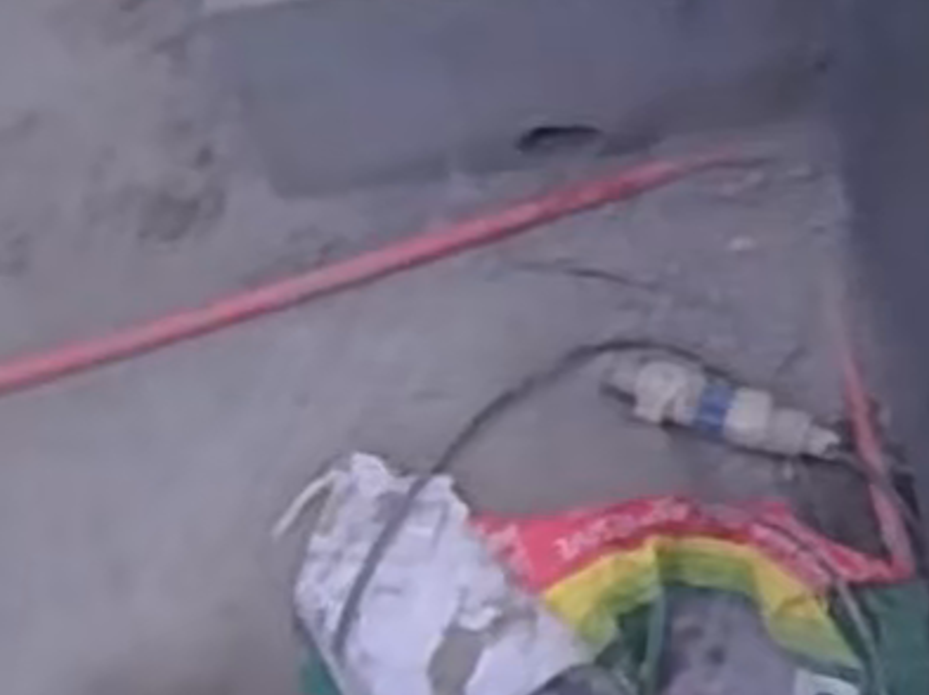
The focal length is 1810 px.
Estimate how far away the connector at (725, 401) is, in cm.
154.6
